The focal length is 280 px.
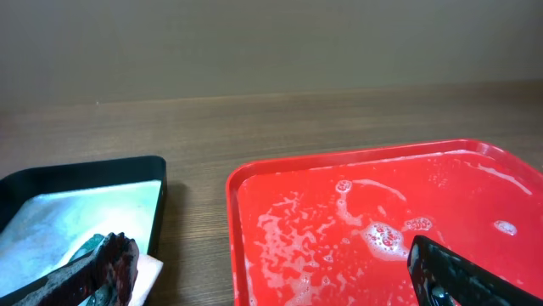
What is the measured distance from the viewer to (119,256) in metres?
0.088

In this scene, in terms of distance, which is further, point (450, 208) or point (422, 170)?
point (422, 170)

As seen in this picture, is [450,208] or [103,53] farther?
[103,53]

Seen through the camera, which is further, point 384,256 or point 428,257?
point 384,256

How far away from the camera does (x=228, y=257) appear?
0.909 ft

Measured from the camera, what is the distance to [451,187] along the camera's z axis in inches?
14.04

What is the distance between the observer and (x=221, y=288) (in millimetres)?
251

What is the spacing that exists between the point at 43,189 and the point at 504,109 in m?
0.794

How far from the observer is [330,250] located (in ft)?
0.919

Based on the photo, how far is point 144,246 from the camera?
0.921ft

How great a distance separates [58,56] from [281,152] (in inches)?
18.23

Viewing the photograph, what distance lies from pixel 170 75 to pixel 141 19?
0.110 meters

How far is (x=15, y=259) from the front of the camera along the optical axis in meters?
0.271

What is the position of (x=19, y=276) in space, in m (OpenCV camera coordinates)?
(-0.238, 0.115, 0.257)

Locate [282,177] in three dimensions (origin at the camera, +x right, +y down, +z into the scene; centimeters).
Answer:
(1.3, 3.1, 37.4)

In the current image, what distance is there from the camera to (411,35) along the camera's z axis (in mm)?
581

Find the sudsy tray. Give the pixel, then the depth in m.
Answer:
(459, 195), 0.344 m

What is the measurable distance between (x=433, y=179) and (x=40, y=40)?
69.4cm
